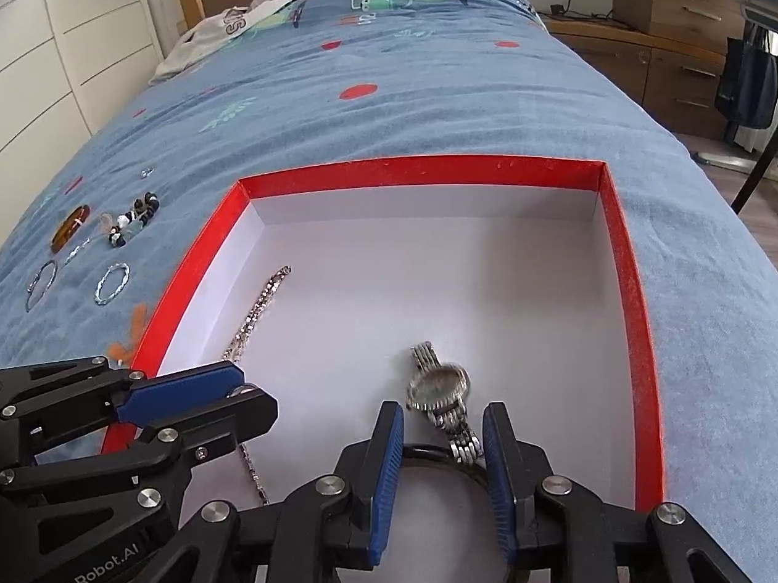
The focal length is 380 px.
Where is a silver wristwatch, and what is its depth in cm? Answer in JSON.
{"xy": [438, 389], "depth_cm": 13.4}
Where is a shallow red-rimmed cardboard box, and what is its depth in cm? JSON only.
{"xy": [500, 260], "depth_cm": 17.9}
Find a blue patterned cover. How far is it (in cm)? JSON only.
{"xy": [442, 63], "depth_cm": 42.4}
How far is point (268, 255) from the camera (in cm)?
20.6
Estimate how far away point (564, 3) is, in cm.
118.9
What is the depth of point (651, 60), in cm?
105.9
